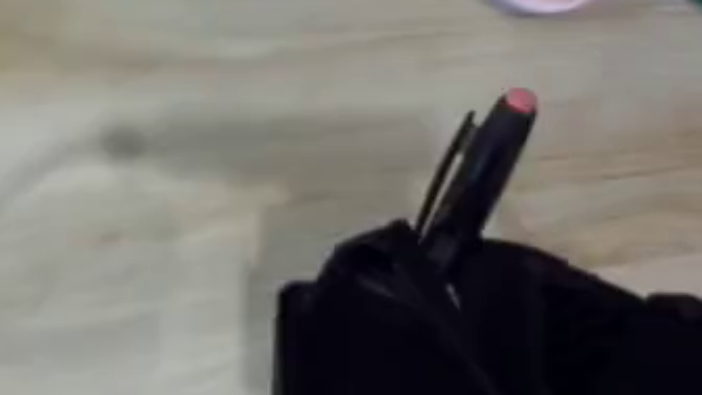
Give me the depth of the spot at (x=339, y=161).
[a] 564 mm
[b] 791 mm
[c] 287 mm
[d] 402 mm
d
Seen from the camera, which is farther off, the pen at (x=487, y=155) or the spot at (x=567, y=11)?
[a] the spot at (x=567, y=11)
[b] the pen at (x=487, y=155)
a
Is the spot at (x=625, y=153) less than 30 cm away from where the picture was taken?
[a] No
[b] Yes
a
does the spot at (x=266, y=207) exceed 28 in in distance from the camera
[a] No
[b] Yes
a
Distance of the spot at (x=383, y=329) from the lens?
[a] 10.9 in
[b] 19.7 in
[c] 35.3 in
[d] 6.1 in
d
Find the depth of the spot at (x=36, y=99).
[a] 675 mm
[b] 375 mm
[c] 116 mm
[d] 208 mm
b
